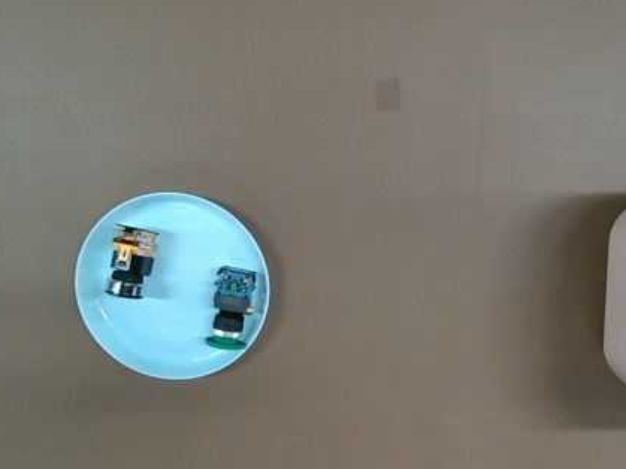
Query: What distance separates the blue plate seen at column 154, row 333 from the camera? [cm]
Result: Its depth is about 58.2 centimetres.
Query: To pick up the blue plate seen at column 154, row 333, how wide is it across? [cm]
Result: It measures about 18.6 centimetres.
